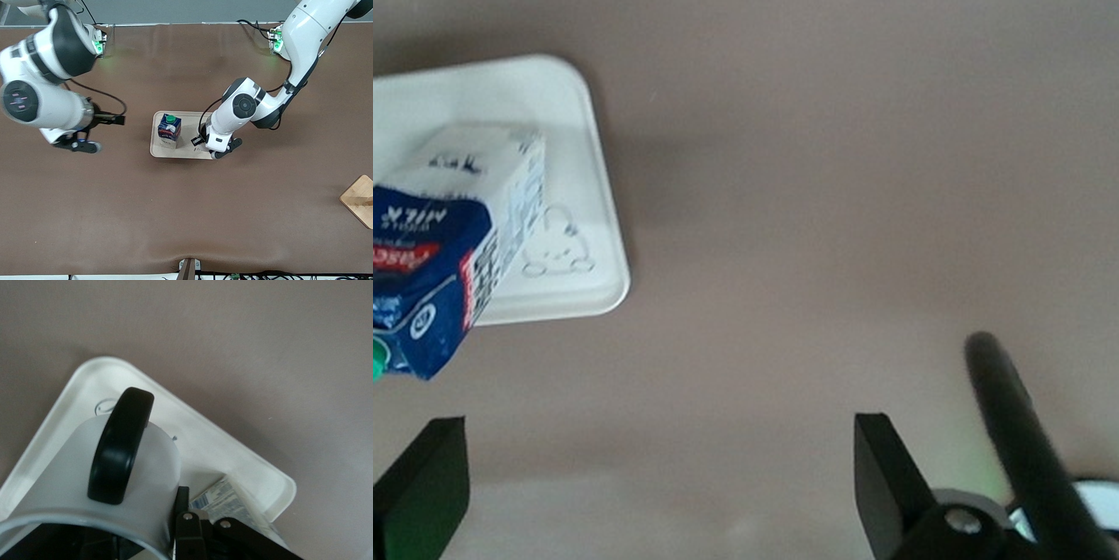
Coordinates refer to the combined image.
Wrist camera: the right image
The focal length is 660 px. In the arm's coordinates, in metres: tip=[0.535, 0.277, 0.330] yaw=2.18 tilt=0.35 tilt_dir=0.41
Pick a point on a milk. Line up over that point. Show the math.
Milk: pixel (414, 258)
Going straight down, the gripper lands at: (716, 61)
Error right in the picture ≈ -0.139 m
Error up in the picture ≈ -0.046 m
Picture right, in the arm's axes = (cos(yaw), sin(yaw)) = (cos(2.18), sin(2.18)) = (-0.572, 0.820)
Picture up, in the arm's axes = (-sin(yaw), cos(yaw)) = (-0.820, -0.572)
Move = error right × picture right + error up × picture up = -0.139 × (-0.572, 0.820) + (-0.046) × (-0.820, -0.572) = (0.117, -0.088) m
Target = tip + move = (0.535, 0.277) + (0.117, -0.088) = (0.652, 0.189) m
Distance to move = √(0.117² + (-0.088)²) = 0.146 m
Already lined up (within 0.02 m)? 0.146 ≥ 0.02, so no
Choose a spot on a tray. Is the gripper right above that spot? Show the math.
Tray: pixel (565, 115)
Going straight down, the gripper lands at: (716, 61)
Error right in the picture ≈ -0.108 m
Error up in the picture ≈ -0.038 m
Picture right, in the arm's axes = (cos(yaw), sin(yaw)) = (cos(2.18), sin(2.18)) = (-0.572, 0.820)
Picture up, in the arm's axes = (-sin(yaw), cos(yaw)) = (-0.820, -0.572)
Move = error right × picture right + error up × picture up = -0.108 × (-0.572, 0.820) + (-0.038) × (-0.820, -0.572) = (0.093, -0.067) m
Target = tip + move = (0.535, 0.277) + (0.093, -0.067) = (0.628, 0.210) m
Distance to move = √(0.093² + (-0.067)²) = 0.115 m
Lined up (within 0.02 m)? 0.115 ≥ 0.02, so no
